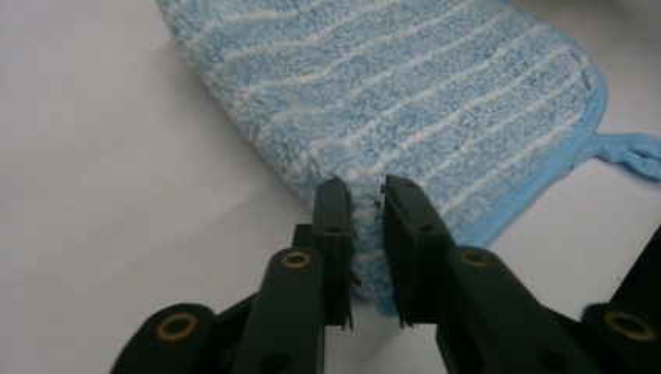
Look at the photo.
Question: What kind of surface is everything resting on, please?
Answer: A plain, whitish surface

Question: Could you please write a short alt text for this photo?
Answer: A black robot gripper holds the corner of a blue and white striped cloth.

Question: Give me the range from the camera to the spot at 242,201. Give it in inches. Leave out the unit.
Answer: 4.8

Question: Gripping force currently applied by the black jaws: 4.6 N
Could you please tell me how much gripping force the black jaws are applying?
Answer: 4.6 N

Question: Which is the closer of the two, the spot at 448,314 or the spot at 36,226?
Answer: spot at 448,314

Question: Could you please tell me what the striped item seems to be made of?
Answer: Soft, fluffy terry-like fabric

Question: What's the distance from my viewpoint to the point @ 390,117 in inches? Leave out the unit.
Answer: 4.9

